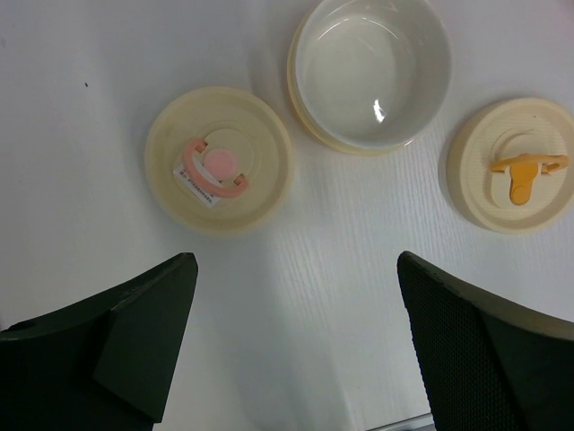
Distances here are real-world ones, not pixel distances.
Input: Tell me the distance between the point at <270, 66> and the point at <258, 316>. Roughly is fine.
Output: 21 cm
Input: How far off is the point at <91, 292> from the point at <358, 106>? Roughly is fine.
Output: 27 cm
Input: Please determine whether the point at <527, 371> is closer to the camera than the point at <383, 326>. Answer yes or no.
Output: yes
